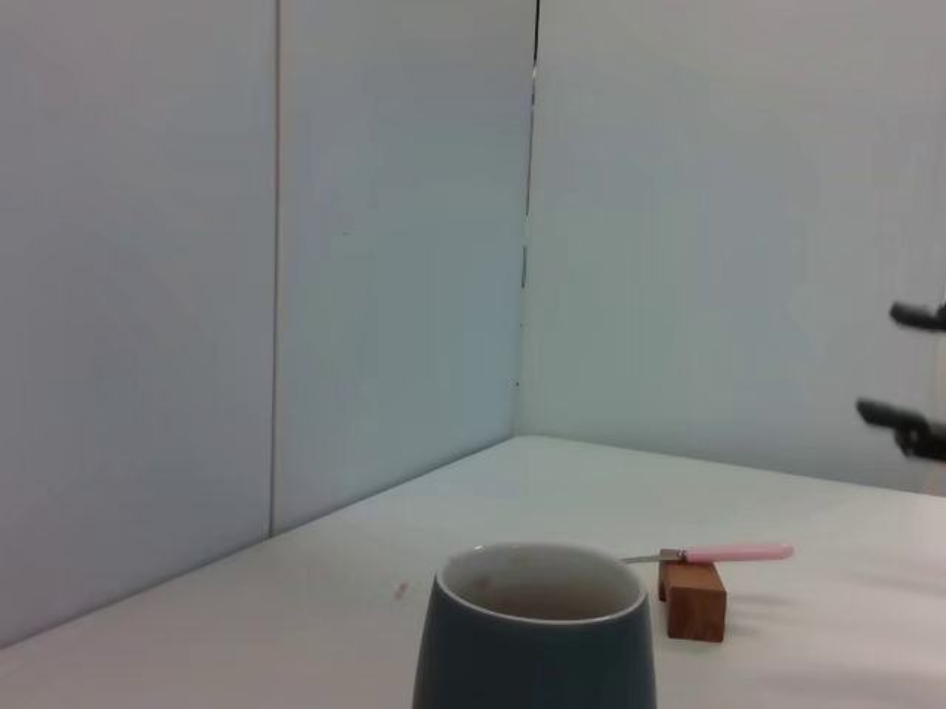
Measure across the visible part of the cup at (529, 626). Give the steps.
Real size ≈ 8.0 cm
Edge pixels: (426, 626), (649, 626)
Apparent size = 649 - 426 = 223 px
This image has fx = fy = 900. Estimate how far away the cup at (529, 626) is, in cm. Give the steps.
Distance from the camera = focal length × real size / apparent size = 900 × 8.0 / 223 = 32.3 cm
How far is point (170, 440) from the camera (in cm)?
53.3
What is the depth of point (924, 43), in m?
0.785
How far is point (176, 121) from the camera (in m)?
0.509
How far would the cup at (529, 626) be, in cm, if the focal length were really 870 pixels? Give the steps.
Distance from the camera = focal length × real size / apparent size = 870 × 8.0 / 223 = 31.2 cm
